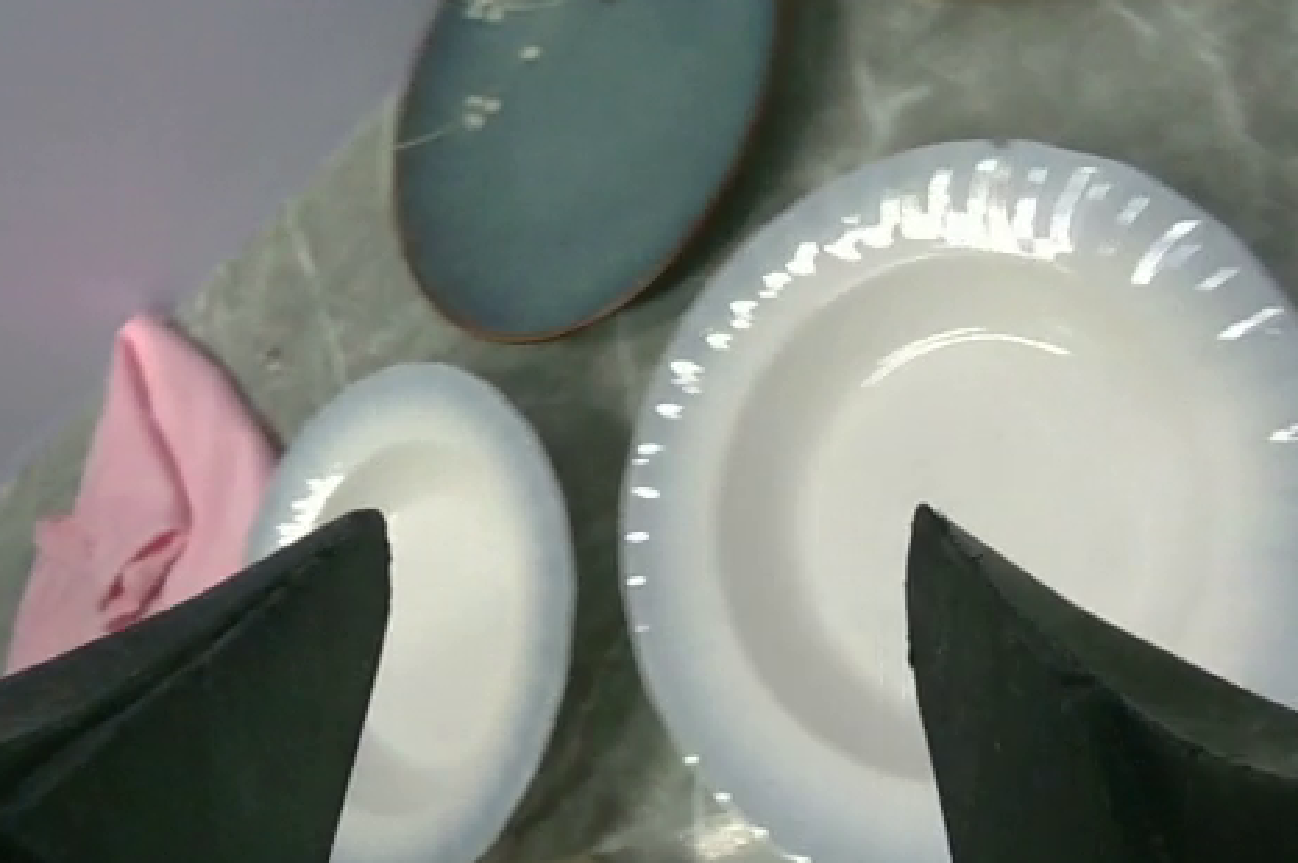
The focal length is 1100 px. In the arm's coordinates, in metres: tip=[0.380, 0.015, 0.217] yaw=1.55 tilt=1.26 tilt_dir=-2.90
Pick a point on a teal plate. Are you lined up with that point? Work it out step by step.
Teal plate: at (583, 101)
Where the gripper would land if lowered straight down: (1119, 637)
Offset right in the picture ≈ -0.190 m
Offset up in the picture ≈ 0.228 m
Picture right, in the arm's axes = (cos(yaw), sin(yaw)) = (cos(1.55), sin(1.55)) = (0.021, 1.000)
Picture up, in the arm's axes = (-sin(yaw), cos(yaw)) = (-1.000, 0.021)
Move = offset right × picture right + offset up × picture up = -0.190 × (0.021, 1.000) + 0.228 × (-1.000, 0.021) = (-0.232, -0.185) m
Goal = tip + move = (0.380, 0.015) + (-0.232, -0.185) = (0.148, -0.170) m
Length of the move = √((-0.232)² + (-0.185)²) = 0.297 m
Lined up (within 0.02 m)? 0.297 ≥ 0.02, so no
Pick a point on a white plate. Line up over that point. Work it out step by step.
White plate: at (1009, 338)
Where the gripper would land if lowered straight down: (1119, 637)
Offset right in the picture ≈ -0.017 m
Offset up in the picture ≈ 0.085 m
Picture right, in the arm's axes = (cos(yaw), sin(yaw)) = (cos(1.55), sin(1.55)) = (0.021, 1.000)
Picture up, in the arm's axes = (-sin(yaw), cos(yaw)) = (-1.000, 0.021)
Move = offset right × picture right + offset up × picture up = -0.017 × (0.021, 1.000) + 0.085 × (-1.000, 0.021) = (-0.085, -0.015) m
Goal = tip + move = (0.380, 0.015) + (-0.085, -0.015) = (0.295, 0.000) m
Length of the move = √((-0.085)² + (-0.015)²) = 0.086 m
Already lined up (within 0.02 m)? 0.086 ≥ 0.02, so no
